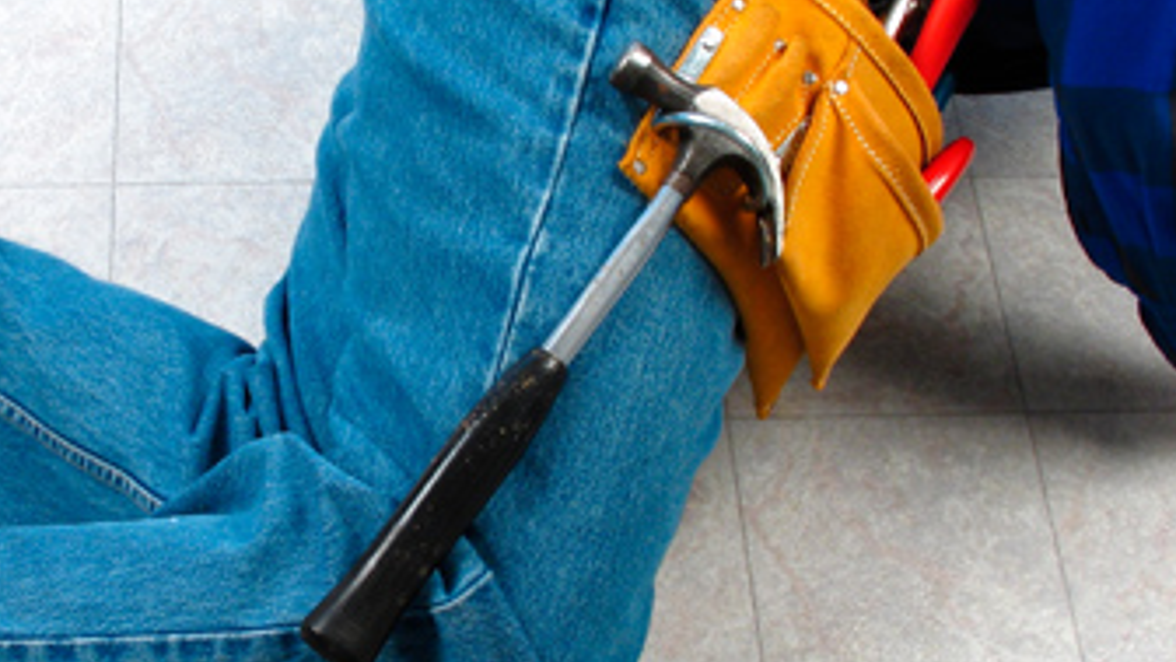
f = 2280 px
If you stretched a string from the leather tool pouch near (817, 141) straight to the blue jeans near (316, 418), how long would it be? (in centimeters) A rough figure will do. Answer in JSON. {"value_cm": 30}
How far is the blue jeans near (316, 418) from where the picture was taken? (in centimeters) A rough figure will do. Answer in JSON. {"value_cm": 122}
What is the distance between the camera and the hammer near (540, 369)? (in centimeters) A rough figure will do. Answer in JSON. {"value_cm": 108}
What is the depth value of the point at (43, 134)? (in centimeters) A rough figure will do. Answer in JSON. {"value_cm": 154}
